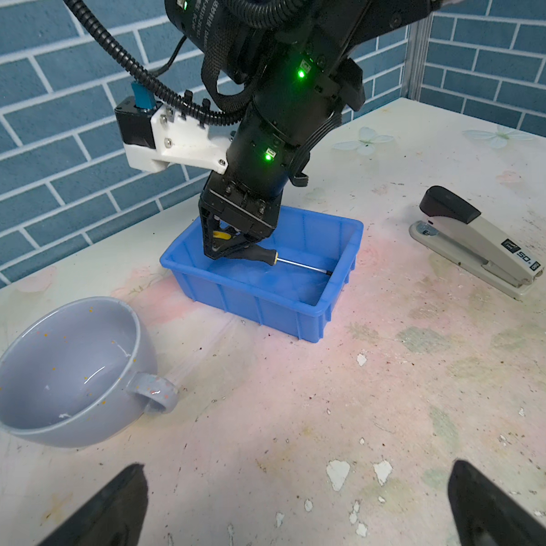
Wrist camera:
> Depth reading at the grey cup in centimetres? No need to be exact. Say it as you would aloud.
thirty centimetres
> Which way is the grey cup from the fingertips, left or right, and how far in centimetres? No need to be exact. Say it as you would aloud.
left twenty-two centimetres
